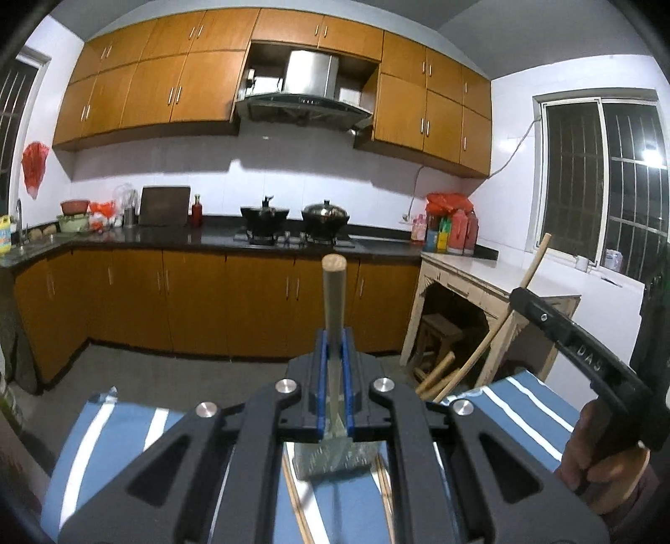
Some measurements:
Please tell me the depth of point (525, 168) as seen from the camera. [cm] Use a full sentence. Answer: The distance from the camera to point (525, 168) is 142.9cm.
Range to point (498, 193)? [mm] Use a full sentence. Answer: The depth of point (498, 193) is 1728mm.
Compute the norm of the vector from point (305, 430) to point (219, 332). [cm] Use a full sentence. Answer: Measured point to point, point (305, 430) and point (219, 332) are 154.5cm apart.
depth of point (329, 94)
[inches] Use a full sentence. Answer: The camera sees point (329, 94) at a depth of 55.1in.
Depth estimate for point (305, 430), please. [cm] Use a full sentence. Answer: Point (305, 430) is at a depth of 6.3cm.
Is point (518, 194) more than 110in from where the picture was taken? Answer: no
